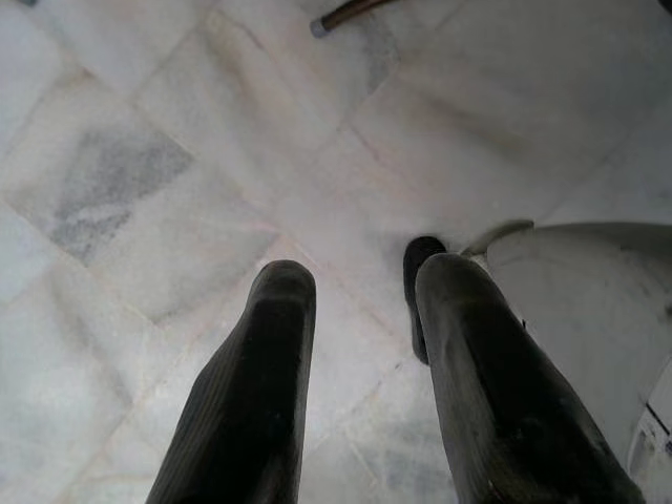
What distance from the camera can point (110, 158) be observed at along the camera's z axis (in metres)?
0.657

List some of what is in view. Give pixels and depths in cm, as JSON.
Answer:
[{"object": "pale tiled floor", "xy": [137, 179], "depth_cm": 65.6}]

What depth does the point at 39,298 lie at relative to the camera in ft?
2.204

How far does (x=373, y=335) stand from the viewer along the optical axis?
0.647 meters

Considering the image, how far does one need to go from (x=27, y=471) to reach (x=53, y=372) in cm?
16.8

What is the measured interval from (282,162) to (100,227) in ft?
1.003

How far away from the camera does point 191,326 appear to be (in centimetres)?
66.0

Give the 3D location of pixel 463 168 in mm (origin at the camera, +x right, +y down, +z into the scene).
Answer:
(185, -123, 632)

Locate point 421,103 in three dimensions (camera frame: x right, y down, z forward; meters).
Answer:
(0.123, -0.220, 0.631)

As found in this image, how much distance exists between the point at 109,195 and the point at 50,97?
0.179 metres

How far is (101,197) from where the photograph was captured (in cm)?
66.0

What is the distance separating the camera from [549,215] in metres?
0.628

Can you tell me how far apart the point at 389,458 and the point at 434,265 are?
64.3 centimetres

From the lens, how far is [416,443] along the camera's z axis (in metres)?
0.651

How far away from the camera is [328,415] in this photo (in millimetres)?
657
